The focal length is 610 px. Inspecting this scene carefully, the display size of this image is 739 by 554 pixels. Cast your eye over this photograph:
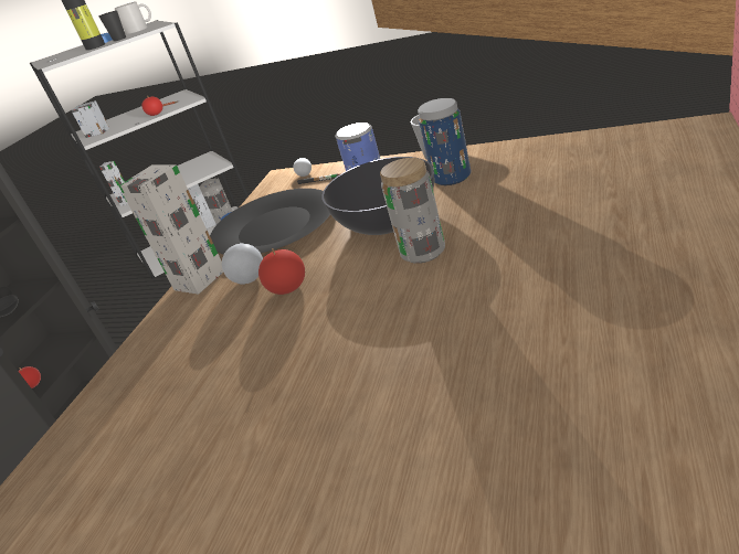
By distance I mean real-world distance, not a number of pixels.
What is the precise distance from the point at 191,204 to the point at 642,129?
0.825 m

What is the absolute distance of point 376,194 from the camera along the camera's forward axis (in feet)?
3.718

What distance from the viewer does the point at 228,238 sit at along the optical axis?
1169 millimetres

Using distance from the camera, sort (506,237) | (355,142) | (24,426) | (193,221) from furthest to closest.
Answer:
(24,426), (355,142), (193,221), (506,237)

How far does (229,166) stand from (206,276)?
6.004 ft

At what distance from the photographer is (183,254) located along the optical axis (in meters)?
1.010

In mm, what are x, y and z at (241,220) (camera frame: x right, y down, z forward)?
(-254, -113, 1226)

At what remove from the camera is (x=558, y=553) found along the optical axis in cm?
51.9

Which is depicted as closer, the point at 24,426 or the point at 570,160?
the point at 570,160

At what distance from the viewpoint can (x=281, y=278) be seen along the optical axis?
933 mm

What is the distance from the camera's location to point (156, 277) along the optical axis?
2.780m

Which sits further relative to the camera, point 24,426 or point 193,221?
point 24,426

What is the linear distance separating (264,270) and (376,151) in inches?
15.66

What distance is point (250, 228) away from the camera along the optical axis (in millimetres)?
1195

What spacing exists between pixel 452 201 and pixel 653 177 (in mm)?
334

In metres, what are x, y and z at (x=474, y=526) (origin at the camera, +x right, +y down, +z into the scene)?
(0.096, 0.228, 0.560)

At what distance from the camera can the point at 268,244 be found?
3.677ft
